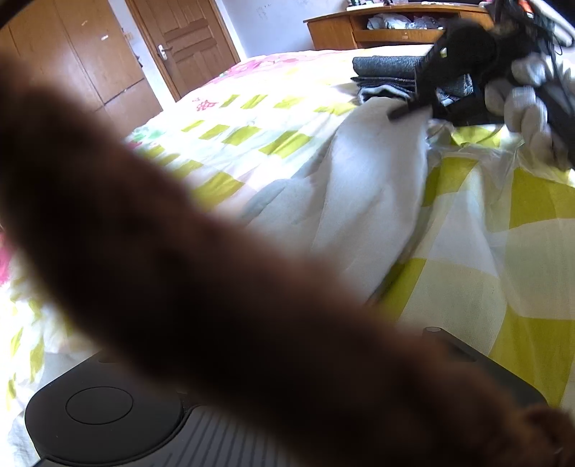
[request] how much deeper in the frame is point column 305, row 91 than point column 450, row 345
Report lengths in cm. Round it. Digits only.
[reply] 37
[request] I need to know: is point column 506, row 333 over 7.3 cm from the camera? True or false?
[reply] true
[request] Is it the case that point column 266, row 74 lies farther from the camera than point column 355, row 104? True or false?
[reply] true
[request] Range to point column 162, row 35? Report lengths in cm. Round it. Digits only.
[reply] 188
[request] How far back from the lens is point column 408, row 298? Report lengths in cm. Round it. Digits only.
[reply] 14
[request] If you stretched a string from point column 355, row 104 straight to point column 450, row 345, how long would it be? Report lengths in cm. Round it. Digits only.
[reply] 38
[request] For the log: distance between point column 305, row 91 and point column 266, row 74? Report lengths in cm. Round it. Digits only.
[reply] 34
